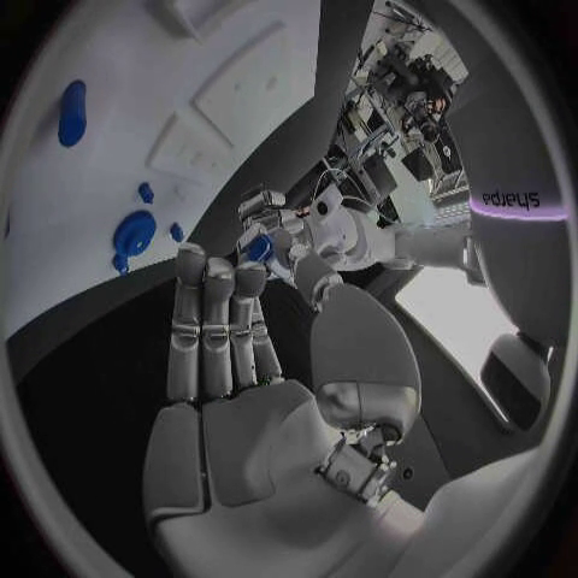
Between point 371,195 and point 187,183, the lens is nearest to point 187,183.
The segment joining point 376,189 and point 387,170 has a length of 17.0 cm.
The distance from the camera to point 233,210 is 40.3 cm.
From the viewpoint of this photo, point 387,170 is 98.8 cm away.
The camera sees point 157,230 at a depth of 20.0 cm.
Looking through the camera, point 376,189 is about 104.0 cm away.
